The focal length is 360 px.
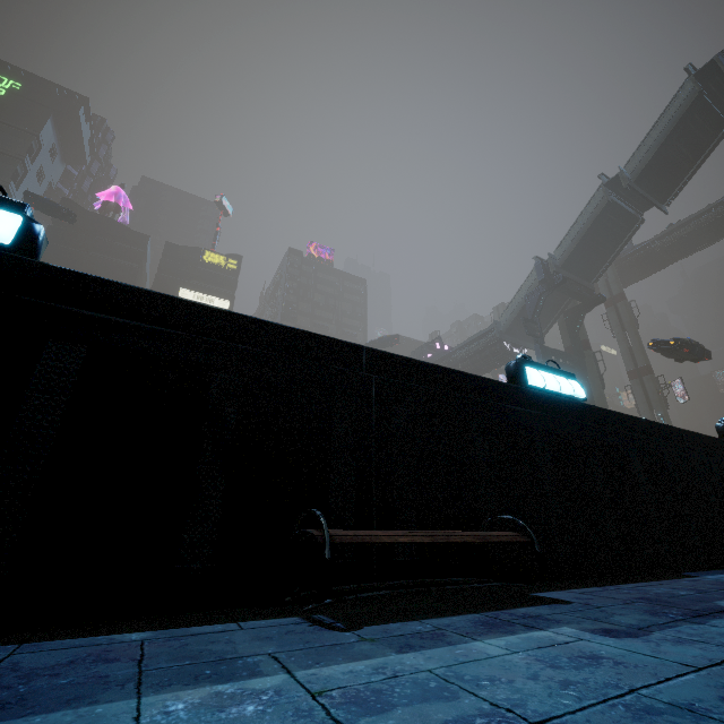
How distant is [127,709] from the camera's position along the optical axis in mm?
916

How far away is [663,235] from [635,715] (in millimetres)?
52362

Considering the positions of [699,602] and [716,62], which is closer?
[699,602]

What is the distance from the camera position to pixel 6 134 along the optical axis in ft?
190

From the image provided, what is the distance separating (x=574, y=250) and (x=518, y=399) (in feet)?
101

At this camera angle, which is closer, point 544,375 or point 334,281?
point 544,375

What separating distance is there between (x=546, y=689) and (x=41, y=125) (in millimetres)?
90241

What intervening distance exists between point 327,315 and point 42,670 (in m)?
70.7

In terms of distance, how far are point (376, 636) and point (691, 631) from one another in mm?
1480

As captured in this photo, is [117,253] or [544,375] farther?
[117,253]

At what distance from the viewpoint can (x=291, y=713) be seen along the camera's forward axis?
0.90m

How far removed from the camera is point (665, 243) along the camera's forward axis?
130 ft

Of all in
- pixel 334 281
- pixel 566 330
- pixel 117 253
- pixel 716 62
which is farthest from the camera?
pixel 334 281

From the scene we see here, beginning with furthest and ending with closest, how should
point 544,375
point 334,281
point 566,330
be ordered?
point 334,281
point 566,330
point 544,375

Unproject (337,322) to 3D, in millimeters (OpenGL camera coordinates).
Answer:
(-4724, 7581, -70312)

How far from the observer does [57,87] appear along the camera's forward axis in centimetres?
6462

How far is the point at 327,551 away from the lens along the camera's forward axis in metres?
1.80

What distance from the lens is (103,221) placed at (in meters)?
55.1

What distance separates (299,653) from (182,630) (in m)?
0.67

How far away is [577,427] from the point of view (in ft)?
14.2

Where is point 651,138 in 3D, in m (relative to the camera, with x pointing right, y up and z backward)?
(20.48, 15.83, -25.66)

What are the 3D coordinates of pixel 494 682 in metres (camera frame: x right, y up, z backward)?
(0.40, -0.97, -1.10)

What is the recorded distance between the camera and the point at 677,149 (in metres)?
25.4
